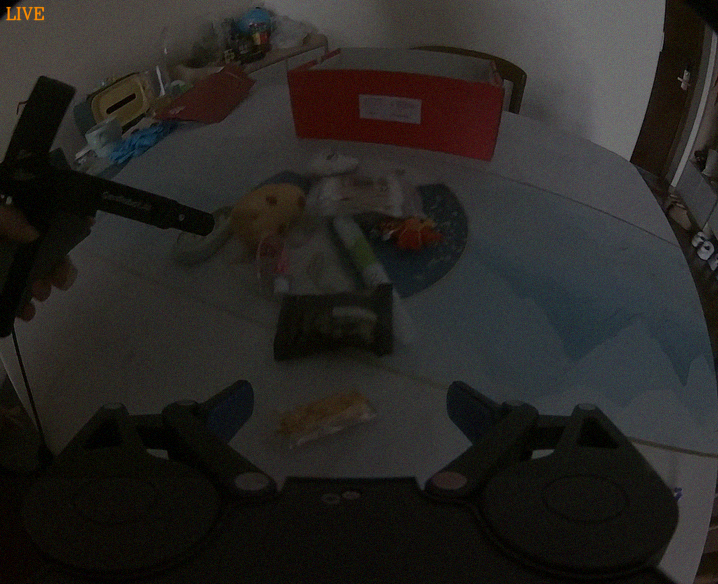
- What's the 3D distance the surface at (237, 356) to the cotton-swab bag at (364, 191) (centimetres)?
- That's roughly 17.3 cm.
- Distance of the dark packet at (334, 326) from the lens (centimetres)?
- The camera is 20.9 cm from the dark packet at (334, 326).
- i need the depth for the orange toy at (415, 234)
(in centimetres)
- Approximately 27.6 cm.
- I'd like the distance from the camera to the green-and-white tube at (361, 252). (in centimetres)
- About 25.8 cm.
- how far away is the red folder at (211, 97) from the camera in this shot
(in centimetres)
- It's about 55.5 cm away.
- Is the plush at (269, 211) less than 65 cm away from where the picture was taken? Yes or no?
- Yes.
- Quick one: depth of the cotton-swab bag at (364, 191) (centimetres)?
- Its depth is about 28.1 cm.
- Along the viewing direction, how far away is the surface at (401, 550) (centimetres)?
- Approximately 4.0 cm.
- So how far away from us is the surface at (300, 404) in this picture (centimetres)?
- Looks like 20.4 cm.
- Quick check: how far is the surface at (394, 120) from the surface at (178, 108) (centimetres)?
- About 47.6 cm, straight-line.
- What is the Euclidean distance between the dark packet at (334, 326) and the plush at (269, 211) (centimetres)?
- Best guess: 12.4 cm.
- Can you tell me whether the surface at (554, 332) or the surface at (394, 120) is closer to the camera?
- I'd say the surface at (554, 332).
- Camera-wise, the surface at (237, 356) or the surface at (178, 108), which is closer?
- Closer: the surface at (237, 356)
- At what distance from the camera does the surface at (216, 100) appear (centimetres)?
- Around 55.6 cm.
